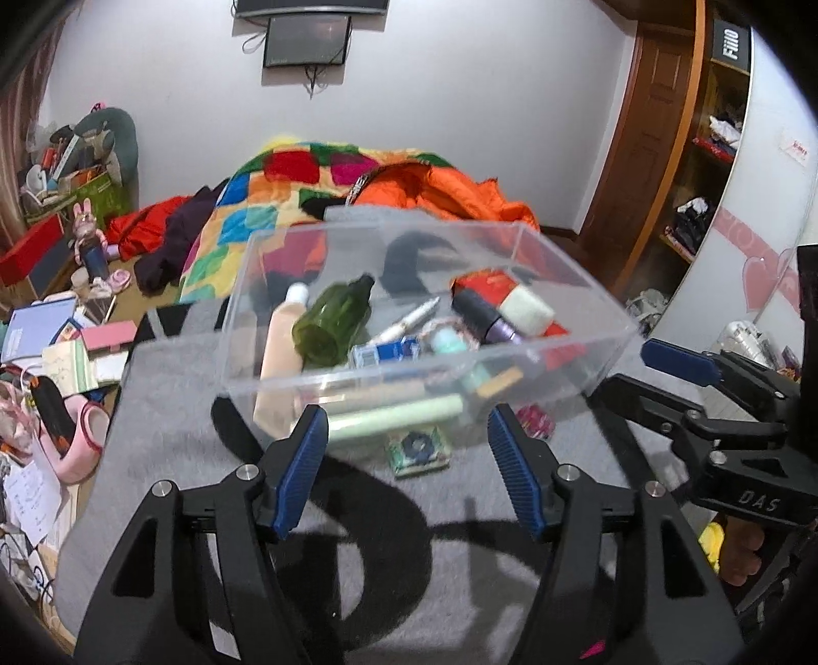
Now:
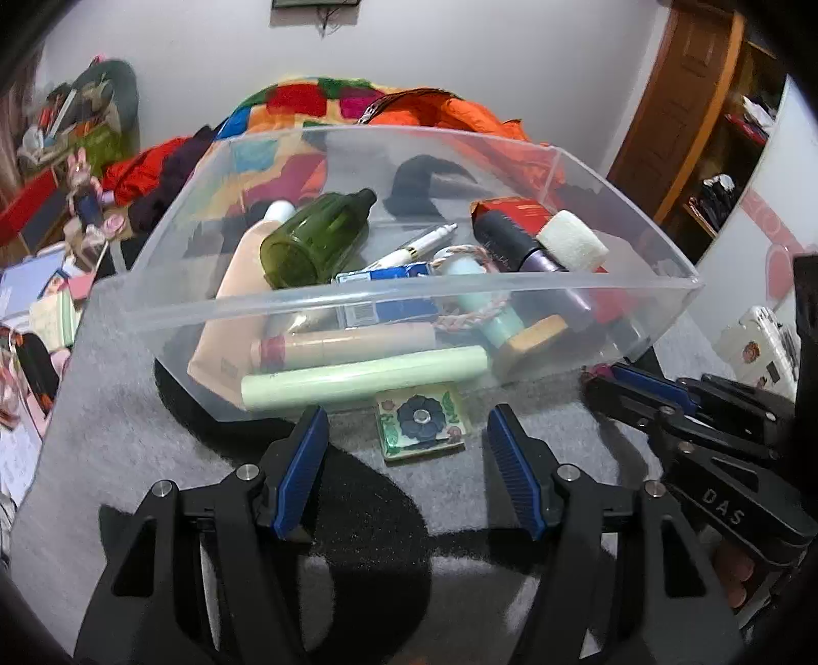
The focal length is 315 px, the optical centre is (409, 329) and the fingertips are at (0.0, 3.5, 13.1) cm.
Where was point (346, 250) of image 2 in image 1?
[356, 327]
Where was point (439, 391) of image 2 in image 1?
[429, 427]
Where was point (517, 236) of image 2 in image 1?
[484, 310]
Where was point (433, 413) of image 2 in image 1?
[426, 442]
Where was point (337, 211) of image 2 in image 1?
[345, 297]
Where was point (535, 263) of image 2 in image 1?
[497, 330]
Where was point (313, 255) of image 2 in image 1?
[333, 334]
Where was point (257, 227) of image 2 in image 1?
[283, 308]
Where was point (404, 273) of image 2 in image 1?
[401, 346]
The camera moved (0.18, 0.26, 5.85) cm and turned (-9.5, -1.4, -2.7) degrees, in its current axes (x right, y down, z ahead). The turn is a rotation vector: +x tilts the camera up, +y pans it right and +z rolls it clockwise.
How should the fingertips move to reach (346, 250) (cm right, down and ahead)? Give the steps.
In image 1: (356, 327)
Lens distortion: too large to triangulate
Depth by eye ≈ 16.3 cm
Right of the camera ≈ -3.4 cm
Down from the camera ≈ -4.3 cm
Offset = (right, down, depth) − fingertips = (-3.4, -4.3, 16.3) − (0.0, 3.5, 13.1) = (-3.4, -7.8, 3.2) cm
Would the fingertips close on that exact spot? no
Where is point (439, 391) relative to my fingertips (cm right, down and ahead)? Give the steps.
In image 1: (429, 427)
Lens distortion: too large to triangulate
Depth by eye ≈ 12.7 cm
Right of the camera = (x − centre x) × depth / focal length = (439 − 409) × 12.7 / 315 = 1.2 cm
Down from the camera = (y − centre y) × depth / focal length = (391 − 329) × 12.7 / 315 = 2.5 cm
Offset = (right, down, depth) − fingertips = (1.2, 2.5, 12.7) − (0.0, 3.5, 13.1) = (1.2, -1.0, -0.4) cm
Would the fingertips close on that exact spot? maybe
